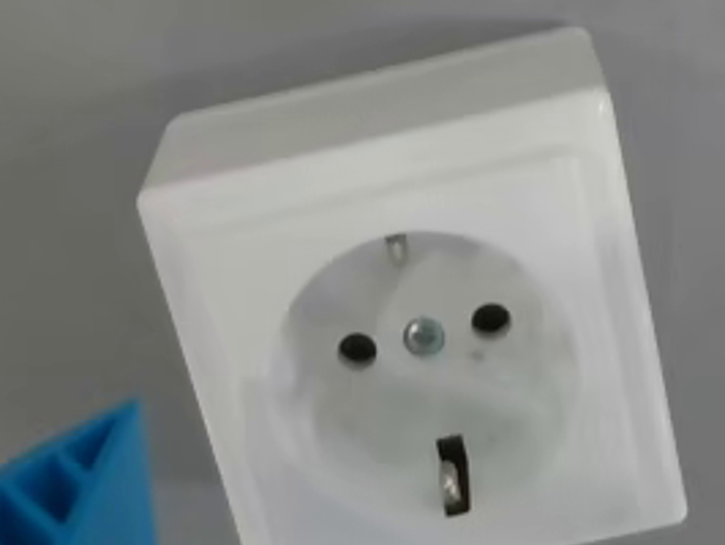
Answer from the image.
The estimated depth of the point at <674, 352> from the camera is 25.8 cm.
Measured from the camera, the point at <156, 461> is 26.6 cm away.
The scene depth at the point at <124, 17> is 24.6 cm.
The real-world distance between the point at <532, 306> and the point at <124, 17> is approximately 7.5 cm.
Straight-line distance, the point at <143, 339> to the point at <156, 461>: 2.1 cm.
The point at <143, 339> has a depth from the camera of 26.0 cm.
The camera is separated from the point at <669, 358> by 25.8 cm.
